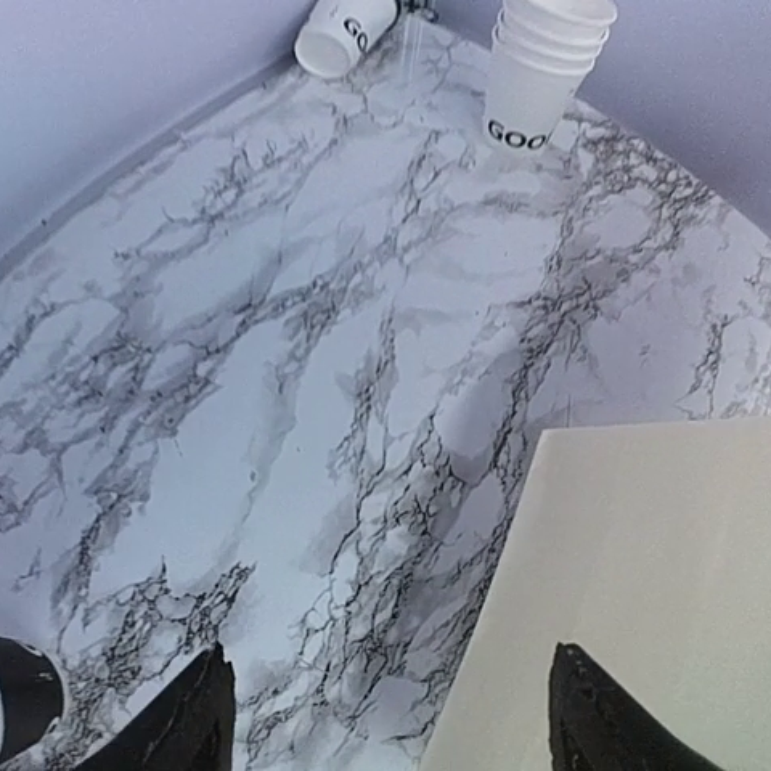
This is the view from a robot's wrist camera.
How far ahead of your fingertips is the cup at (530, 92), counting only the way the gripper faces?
39 centimetres

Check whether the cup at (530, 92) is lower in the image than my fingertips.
no

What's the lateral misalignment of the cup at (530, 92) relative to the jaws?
12 centimetres to the right

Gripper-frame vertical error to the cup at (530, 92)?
15 centimetres up

